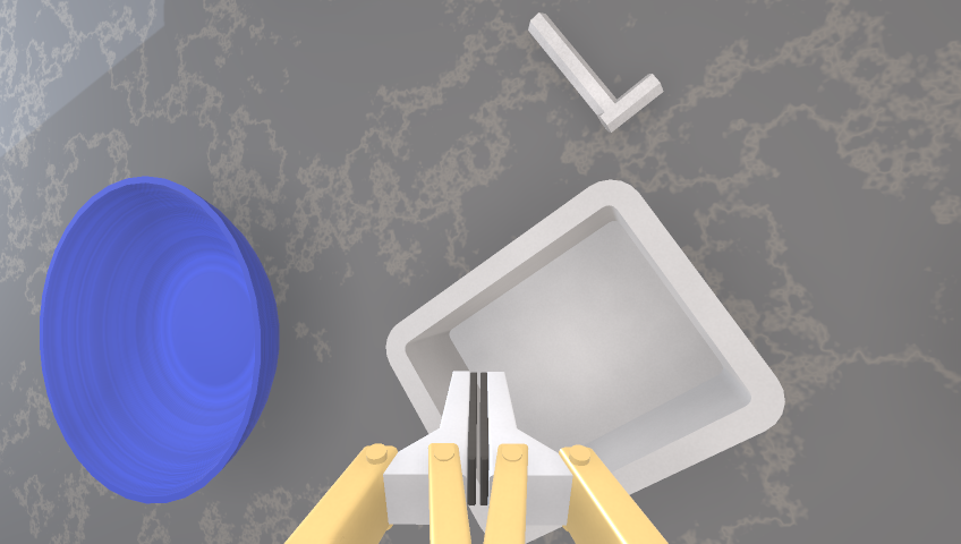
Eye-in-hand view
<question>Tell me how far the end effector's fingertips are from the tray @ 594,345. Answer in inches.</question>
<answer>2.2 inches.</answer>
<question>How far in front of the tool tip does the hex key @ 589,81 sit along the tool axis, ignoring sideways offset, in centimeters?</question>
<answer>7.1 centimeters.</answer>
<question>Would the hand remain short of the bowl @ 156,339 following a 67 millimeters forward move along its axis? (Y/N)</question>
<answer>Y.</answer>
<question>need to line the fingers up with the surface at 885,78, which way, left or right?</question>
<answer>Right.</answer>
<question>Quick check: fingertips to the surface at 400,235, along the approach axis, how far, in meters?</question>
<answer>0.081 meters.</answer>
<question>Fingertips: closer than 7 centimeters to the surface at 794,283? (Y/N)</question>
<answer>N.</answer>
